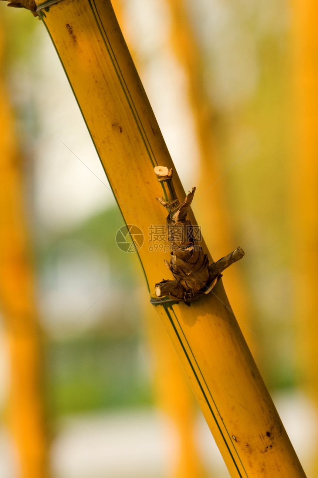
length of the dried leaf sheath @ x=187, y=251 (millimetres): 105
lens-to-dried leaf sheath @ x=187, y=251 distance (millimetres): 393
